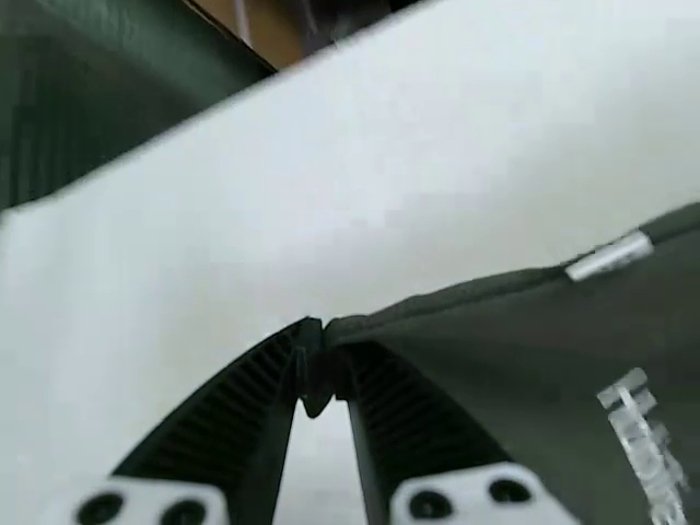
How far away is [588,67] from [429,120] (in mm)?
94

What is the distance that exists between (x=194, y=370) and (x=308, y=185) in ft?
0.50

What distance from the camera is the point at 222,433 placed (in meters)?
0.09

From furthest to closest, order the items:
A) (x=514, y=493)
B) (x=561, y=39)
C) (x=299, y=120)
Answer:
(x=299, y=120), (x=561, y=39), (x=514, y=493)

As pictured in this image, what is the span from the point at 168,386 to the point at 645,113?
34.3 centimetres

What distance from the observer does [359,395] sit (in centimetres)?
10.5

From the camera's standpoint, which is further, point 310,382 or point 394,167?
point 394,167

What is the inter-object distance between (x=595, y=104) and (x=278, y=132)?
8.19 inches

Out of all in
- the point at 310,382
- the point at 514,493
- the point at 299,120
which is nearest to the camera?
the point at 514,493

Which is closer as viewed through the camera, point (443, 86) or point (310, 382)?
point (310, 382)

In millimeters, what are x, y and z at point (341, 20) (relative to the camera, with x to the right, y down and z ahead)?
(-21, -674, 1375)

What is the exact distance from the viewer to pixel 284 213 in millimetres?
344

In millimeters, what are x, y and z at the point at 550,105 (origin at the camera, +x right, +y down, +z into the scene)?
(116, -91, 286)

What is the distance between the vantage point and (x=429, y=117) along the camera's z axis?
31.6 cm

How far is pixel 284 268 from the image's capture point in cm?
33.4

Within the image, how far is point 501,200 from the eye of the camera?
0.936 ft

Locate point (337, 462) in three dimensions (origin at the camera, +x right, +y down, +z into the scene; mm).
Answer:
(-7, 117, 290)

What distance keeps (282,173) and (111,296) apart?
173 millimetres

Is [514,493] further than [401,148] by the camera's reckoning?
No

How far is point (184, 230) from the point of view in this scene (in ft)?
1.24

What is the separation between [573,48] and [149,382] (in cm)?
35.4

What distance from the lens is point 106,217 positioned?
41.6cm

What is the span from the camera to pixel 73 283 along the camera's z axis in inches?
16.30
